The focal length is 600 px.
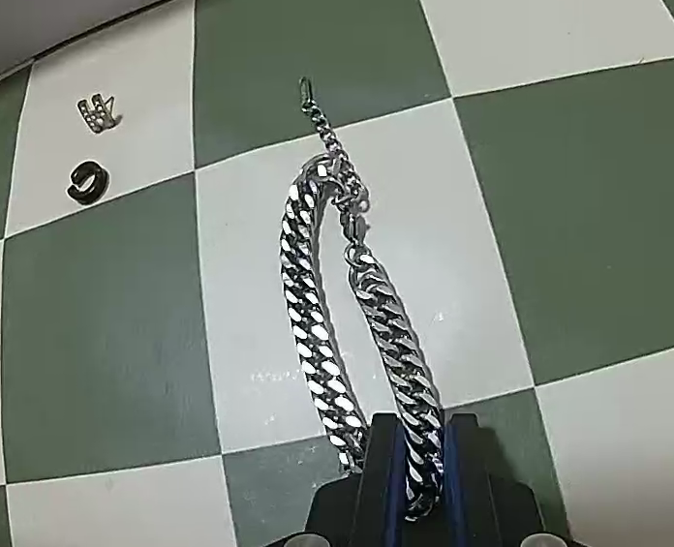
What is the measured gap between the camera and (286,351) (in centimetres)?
14.4

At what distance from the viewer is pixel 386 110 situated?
16.1 centimetres

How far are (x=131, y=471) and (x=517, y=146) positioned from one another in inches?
5.18

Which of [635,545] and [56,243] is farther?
[56,243]

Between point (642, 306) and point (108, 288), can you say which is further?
point (108, 288)

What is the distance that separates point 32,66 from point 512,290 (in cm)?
20.4

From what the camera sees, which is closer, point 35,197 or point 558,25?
point 558,25

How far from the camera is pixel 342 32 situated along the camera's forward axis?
0.175m

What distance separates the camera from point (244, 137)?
0.555 ft

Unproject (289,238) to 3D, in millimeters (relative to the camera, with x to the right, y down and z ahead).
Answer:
(-12, -9, 153)

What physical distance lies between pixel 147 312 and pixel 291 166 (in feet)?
0.183

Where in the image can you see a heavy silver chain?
(301, 280)

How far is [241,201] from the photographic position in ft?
0.531

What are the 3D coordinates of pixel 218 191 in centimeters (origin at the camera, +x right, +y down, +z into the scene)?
(-3.4, -2.3, 16.5)

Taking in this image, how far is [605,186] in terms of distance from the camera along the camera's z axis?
13.8cm

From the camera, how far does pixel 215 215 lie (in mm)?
163

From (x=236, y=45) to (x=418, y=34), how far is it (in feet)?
0.195

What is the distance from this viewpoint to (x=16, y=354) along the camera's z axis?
0.165 metres
